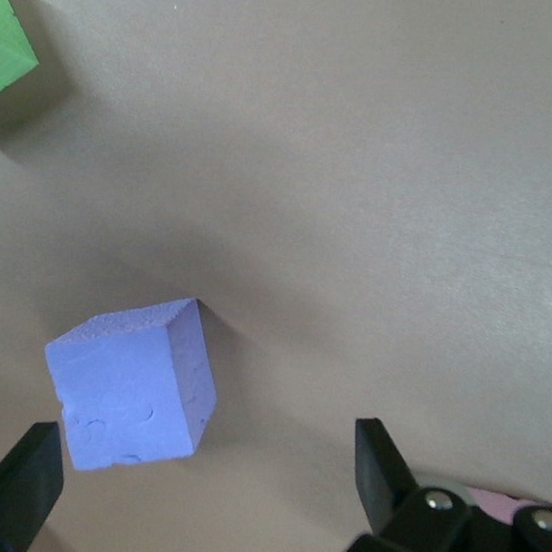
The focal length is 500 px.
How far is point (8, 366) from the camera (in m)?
0.291
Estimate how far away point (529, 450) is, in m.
0.256
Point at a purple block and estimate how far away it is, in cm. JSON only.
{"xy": [131, 370], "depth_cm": 21.9}
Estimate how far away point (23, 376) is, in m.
0.290
